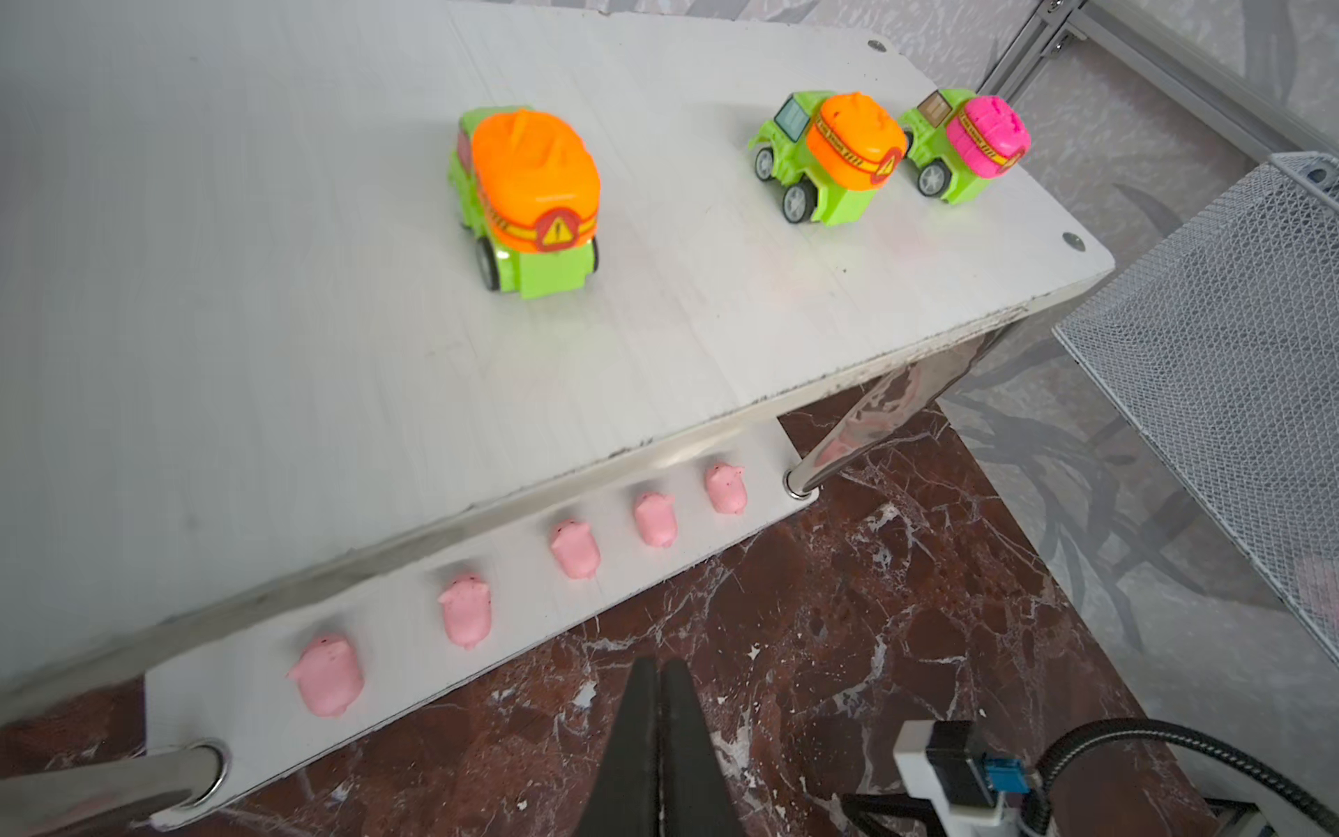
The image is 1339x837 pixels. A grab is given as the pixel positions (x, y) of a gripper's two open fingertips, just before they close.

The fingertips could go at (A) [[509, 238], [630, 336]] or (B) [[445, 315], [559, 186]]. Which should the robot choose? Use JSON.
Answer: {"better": "B", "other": "finger_hits_object"}

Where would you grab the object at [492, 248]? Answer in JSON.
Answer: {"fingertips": [[393, 280], [610, 201]]}

